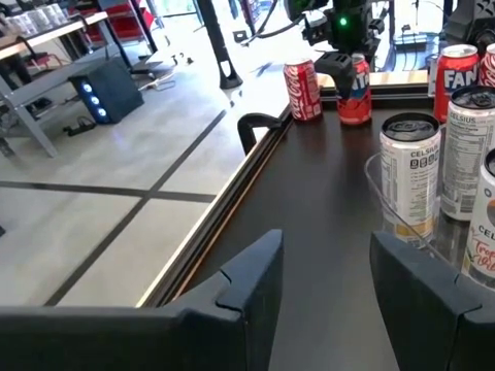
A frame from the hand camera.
how far forward along the approach axis is the silver can at (479, 102) relative to the finger tips
Answer: 24.9 cm
How far across, left or right, is the silver can at (479, 102) from the jaws?
Answer: right: 17.1 cm
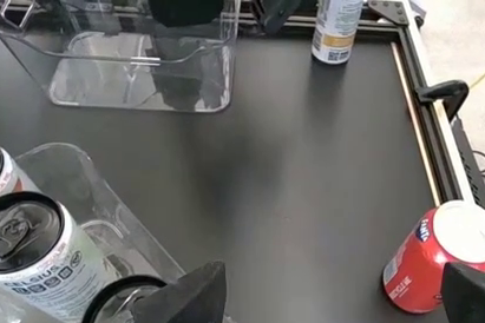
how far forward along the approach axis is the dark-topped can at (27, 248) relative to the finger tips
Answer: 10.2 cm
How far across, left or right, is the dark-topped can at (27, 248) from the jaws?
Answer: left: 16.7 cm
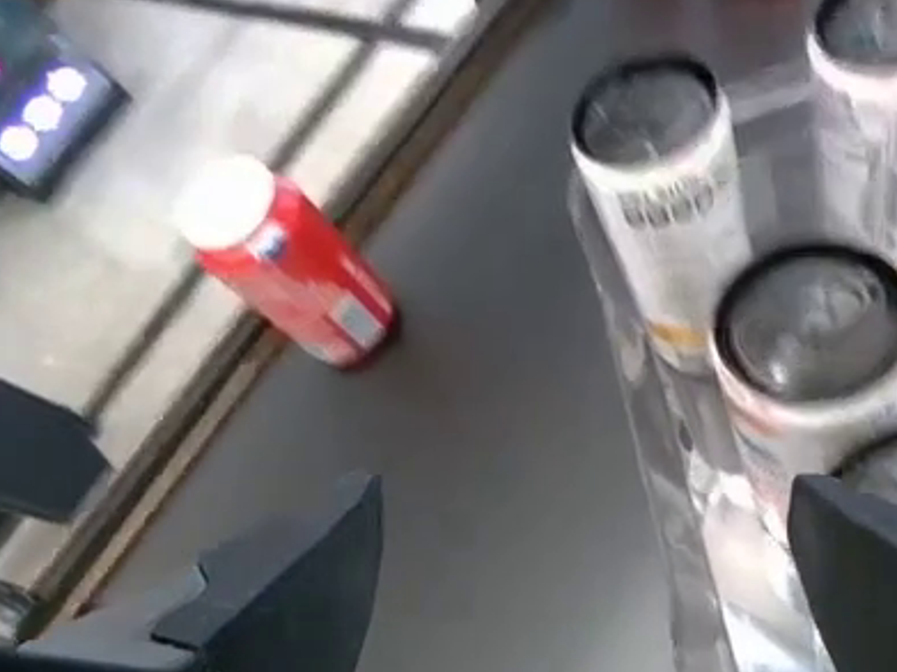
how far forward along the approach axis is the silver-grey can at (820, 354) relative to the finger tips
Answer: 9.8 cm
How far across, left or right, is the silver can at (652, 118) from the jaws?
Answer: right: 3.6 cm
